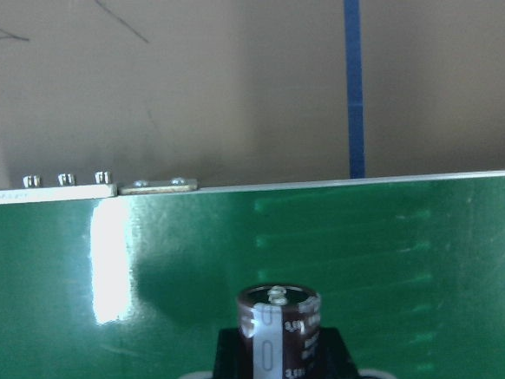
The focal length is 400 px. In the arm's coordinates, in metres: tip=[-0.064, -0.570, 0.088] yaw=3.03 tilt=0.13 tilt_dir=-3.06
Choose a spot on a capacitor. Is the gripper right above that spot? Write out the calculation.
Capacitor: pixel (279, 316)
Where the gripper would land: (277, 353)
Gap right in the image ~ -0.005 m
Gap up in the image ~ 0.025 m
Image right, in the arm's axes = (cos(yaw), sin(yaw)) = (cos(3.03), sin(3.03)) = (-0.994, 0.111)
Image up, in the arm's axes = (-sin(yaw), cos(yaw)) = (-0.111, -0.994)
Move = gap right * image right + gap up * image up = -0.005 * (-0.994, 0.111) + 0.025 * (-0.111, -0.994) = (0.002, -0.025) m
New position = tip + move = (-0.064, -0.570) + (0.002, -0.025) = (-0.062, -0.595) m
Length of the move = sqrt(0.002**2 + (-0.025)**2) = 0.025 m
Lined up (within 0.02 m)? 0.025 >= 0.02, so no
